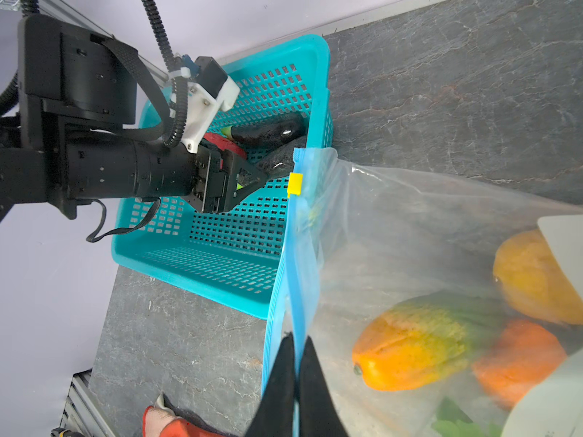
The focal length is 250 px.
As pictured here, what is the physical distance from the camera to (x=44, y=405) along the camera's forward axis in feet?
1.901

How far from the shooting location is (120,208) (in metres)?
0.397

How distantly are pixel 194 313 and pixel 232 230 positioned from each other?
15.0 cm

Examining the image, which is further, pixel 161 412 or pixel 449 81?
pixel 161 412

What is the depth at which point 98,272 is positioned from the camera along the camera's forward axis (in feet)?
2.007

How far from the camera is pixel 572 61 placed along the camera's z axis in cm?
21.0

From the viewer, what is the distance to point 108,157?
0.199m

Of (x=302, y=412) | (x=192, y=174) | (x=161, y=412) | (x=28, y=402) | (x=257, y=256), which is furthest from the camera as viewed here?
(x=28, y=402)

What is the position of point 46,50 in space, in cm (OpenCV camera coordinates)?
(-16.0, -10.3, 15.9)

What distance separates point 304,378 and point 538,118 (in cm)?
29.5

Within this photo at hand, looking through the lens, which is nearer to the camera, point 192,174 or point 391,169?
point 192,174

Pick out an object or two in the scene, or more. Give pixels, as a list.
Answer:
- zip-top bag (414,234)
- zipper (298,257)

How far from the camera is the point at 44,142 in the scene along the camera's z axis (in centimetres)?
17.2

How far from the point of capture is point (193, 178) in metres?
0.261

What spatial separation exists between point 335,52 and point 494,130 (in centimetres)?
23.0

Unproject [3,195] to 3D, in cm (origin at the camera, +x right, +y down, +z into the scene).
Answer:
(-18.3, -1.4, 15.8)

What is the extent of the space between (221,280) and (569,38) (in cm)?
40.0

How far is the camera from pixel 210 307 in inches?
15.87
